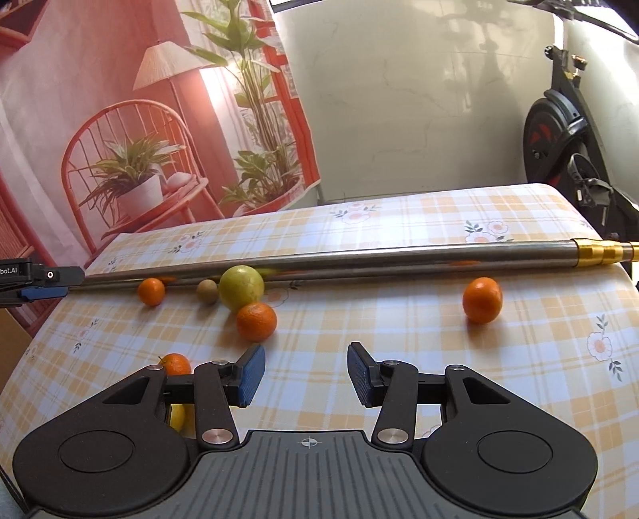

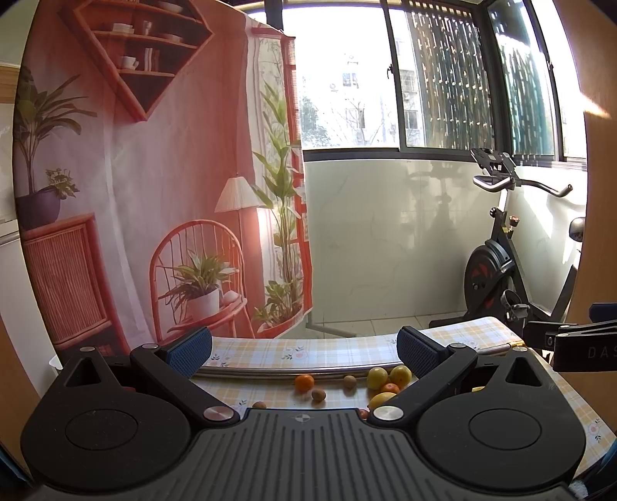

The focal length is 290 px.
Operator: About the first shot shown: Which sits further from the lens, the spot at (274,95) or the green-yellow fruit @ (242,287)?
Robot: The spot at (274,95).
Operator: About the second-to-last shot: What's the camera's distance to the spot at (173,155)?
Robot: 0.759 metres.
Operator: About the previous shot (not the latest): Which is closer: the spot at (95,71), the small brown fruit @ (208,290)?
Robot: The small brown fruit @ (208,290).
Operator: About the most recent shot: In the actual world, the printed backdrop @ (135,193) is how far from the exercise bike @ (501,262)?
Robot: 1.514 metres.
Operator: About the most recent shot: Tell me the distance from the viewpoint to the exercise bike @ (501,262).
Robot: 1.162 metres.
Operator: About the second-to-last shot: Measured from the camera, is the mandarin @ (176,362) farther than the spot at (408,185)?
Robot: No.
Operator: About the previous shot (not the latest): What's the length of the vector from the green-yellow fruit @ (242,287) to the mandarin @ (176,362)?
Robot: 0.095 metres.
